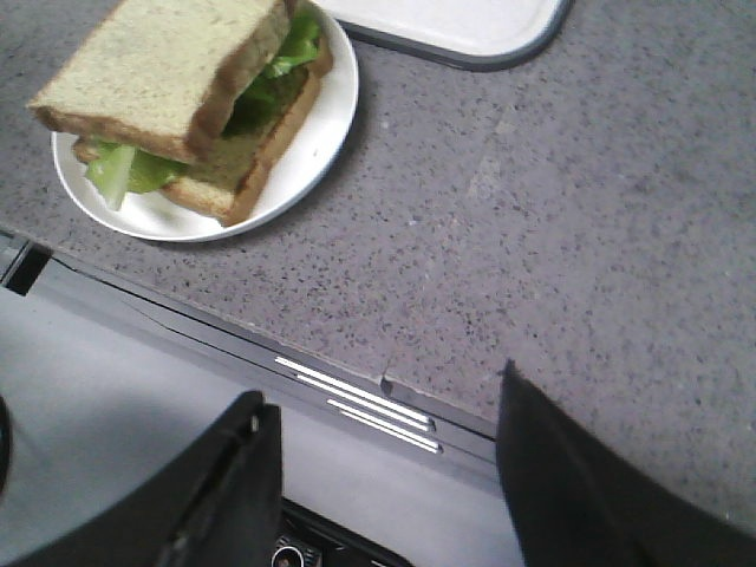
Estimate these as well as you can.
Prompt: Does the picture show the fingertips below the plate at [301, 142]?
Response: Yes.

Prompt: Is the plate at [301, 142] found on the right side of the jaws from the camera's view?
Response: No.

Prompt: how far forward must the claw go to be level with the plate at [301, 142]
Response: 24.8 cm.

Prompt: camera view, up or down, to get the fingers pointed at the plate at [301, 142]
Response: Up.

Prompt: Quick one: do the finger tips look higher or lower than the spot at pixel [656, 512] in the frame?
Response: Higher.

